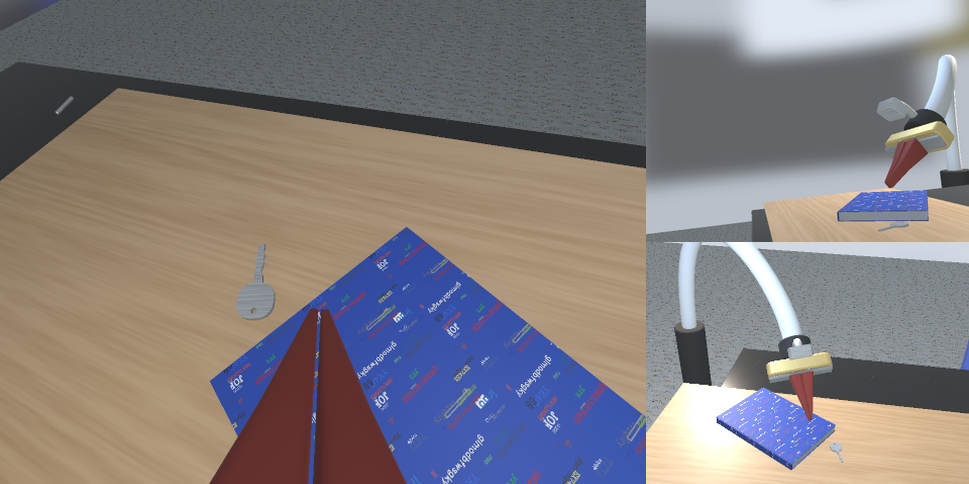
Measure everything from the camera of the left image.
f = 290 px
(1) From this vantage point, how far off is the key located at (257,294) (millimeters)? A rough figure will do. Just the number.
Solution: 186
(2) Seen from the camera, which is farther off, the point at (65,389) or the book located at (455,379)?
Solution: point at (65,389)
(3) Am I right that the point at (535,164) is closer to the camera than the point at (356,328), or not?
Solution: no
(4) Estimate, in the real 3D scene, the distance from the book located at (455,379) to the key located at (257,294). Measure in millimeters. A rough figure will do. Just the number.
Solution: 121
(5) How far does the point at (558,188) lie from the point of view of this shot (millimeters)? A rough figure will do. Just the number.
Solution: 211
(6) Any idea how far the point at (558,188) is from the point at (65,389) (millimeters)? A rough figure will do. Just the number.
Solution: 350
